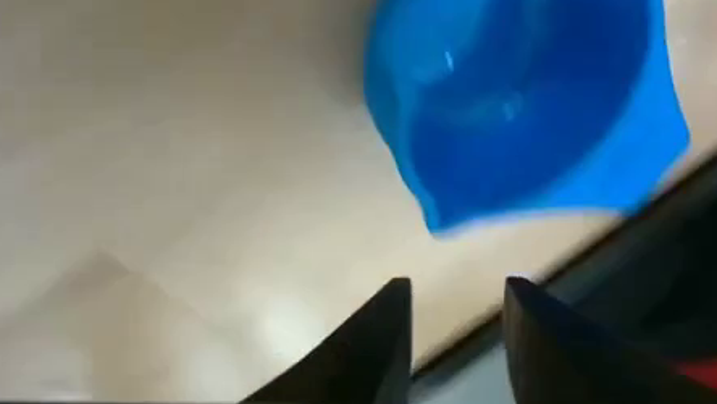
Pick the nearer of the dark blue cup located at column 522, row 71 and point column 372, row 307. point column 372, row 307
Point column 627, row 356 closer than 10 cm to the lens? yes
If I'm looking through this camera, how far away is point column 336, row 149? around 13.7 cm
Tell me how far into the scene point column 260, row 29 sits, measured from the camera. around 11.0 cm
